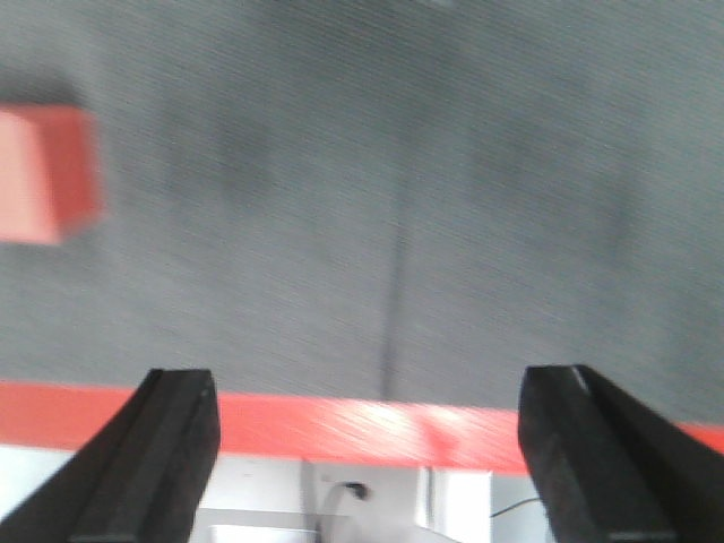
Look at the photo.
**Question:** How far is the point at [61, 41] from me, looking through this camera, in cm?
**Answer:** 17.7 cm

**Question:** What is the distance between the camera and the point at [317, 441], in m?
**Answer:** 0.217 m

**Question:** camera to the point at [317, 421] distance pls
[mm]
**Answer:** 214 mm

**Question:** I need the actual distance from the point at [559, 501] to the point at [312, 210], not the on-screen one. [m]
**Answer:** 0.119 m

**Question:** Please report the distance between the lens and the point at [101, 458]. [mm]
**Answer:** 86 mm

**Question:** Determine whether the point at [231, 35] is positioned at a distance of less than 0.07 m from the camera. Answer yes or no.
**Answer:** no

